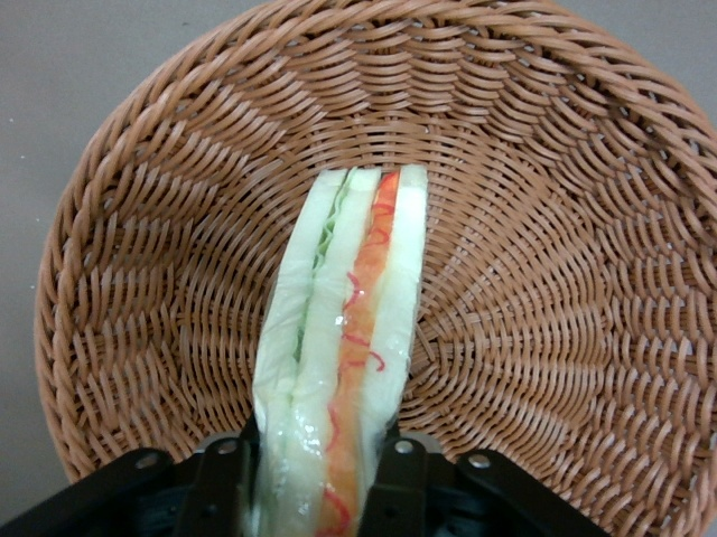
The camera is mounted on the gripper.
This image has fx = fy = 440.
> How far away does the sandwich at (342,358) sit from the point where this was shot?
133 millimetres
> Camera distance of the surface at (42,46)?
203 millimetres
> How far from the sandwich at (342,358) is the surface at (602,214)?
143 millimetres
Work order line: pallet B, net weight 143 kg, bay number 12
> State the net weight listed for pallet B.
143 kg
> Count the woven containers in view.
One
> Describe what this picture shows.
A black gripper holds a wrapped sandwich with green and orange fillings over a round woven basket on a grey surface.
> At what distance from the camera does the surface at (602,214) appear?
197 millimetres
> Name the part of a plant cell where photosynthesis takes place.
Photosynthesis takes place in the chloroplasts.
